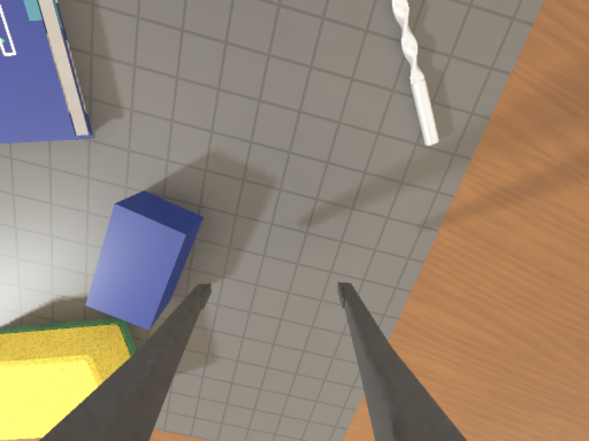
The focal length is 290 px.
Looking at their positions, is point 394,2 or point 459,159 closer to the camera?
point 394,2

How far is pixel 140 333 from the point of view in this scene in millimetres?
202

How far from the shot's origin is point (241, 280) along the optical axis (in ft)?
0.61

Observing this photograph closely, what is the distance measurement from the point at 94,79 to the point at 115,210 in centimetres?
7.0

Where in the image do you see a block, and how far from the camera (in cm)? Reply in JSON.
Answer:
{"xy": [142, 258], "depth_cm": 15.2}

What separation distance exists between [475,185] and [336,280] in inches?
3.84

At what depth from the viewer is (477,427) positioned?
224mm

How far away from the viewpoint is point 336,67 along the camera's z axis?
145 millimetres

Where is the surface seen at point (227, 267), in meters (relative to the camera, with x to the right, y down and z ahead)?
(-0.043, 0.029, 0.184)

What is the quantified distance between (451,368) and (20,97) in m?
0.30

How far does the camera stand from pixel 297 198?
0.17 meters

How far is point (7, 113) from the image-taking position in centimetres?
14.4

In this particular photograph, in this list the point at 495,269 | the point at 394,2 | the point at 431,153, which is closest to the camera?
the point at 394,2

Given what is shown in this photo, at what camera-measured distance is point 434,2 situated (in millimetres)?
135

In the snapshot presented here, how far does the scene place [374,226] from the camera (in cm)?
17.2

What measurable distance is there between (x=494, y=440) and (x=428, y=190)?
8.53 inches

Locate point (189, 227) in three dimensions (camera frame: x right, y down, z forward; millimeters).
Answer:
(-56, 4, 154)

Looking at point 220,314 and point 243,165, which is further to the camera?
point 220,314

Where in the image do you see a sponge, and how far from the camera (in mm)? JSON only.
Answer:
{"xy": [55, 370], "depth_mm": 167}
